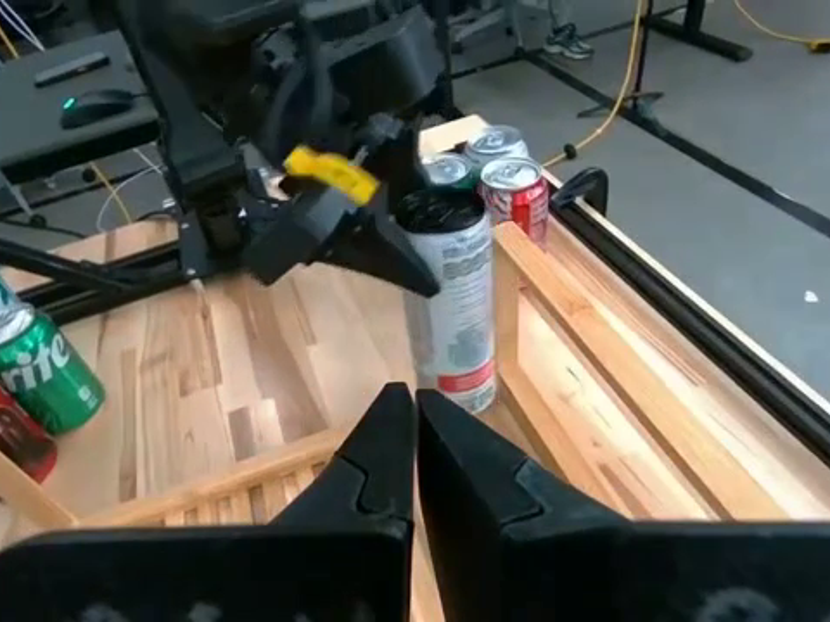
Q1. Suppose a lens blur is added that grows stronger with distance from the camera. Which of the red can at (x=512, y=175) or the slim can at (x=440, y=216) would be more blurred?
A1. the red can

Q2. Which answer, left or right, is the true side of the gripper where the red can at (x=512, y=175) sits in the camera view?
A2. right

